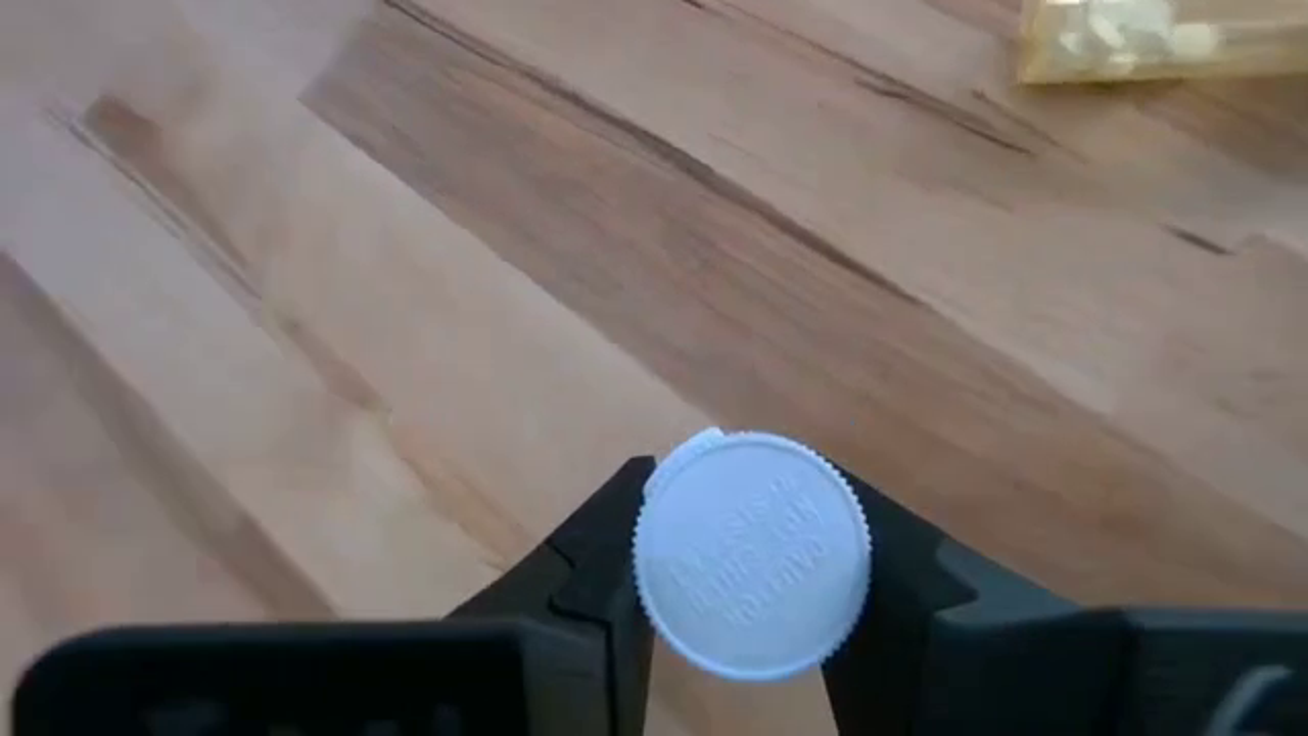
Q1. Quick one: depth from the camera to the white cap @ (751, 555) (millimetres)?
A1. 69 millimetres

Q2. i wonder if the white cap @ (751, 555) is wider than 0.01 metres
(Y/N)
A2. Y

